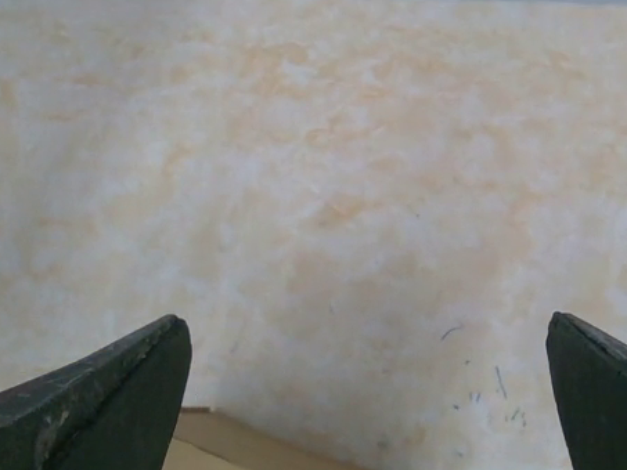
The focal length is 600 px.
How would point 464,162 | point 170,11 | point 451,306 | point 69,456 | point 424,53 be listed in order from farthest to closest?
point 170,11 > point 424,53 > point 464,162 > point 451,306 > point 69,456

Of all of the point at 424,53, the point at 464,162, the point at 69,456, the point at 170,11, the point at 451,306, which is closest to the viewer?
the point at 69,456

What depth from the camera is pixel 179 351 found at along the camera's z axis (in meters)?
0.144

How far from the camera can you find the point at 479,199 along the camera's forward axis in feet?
1.654

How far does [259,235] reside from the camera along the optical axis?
0.562 meters

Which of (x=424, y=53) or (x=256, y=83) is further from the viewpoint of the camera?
(x=256, y=83)

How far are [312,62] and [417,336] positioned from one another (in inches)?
12.17

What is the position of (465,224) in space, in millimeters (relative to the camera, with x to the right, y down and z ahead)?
(130, -9, 500)

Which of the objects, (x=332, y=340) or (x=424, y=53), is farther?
(x=424, y=53)

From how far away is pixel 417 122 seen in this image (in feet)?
1.818

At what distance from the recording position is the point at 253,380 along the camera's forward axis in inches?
20.04

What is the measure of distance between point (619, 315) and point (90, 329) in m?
0.464

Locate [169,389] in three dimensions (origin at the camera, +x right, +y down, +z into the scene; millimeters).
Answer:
(-31, 34, 136)

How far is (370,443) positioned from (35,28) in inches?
26.05

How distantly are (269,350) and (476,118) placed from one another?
0.911 feet

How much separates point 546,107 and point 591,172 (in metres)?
0.076

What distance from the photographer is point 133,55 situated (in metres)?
0.711

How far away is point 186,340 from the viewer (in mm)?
149

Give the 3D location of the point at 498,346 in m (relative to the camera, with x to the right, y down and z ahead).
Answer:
(0.145, 0.087, 0.452)

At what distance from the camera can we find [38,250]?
0.642 m

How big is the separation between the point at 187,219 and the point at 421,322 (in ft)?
0.831

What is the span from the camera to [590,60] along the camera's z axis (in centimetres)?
52.0

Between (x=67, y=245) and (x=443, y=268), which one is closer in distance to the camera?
(x=443, y=268)
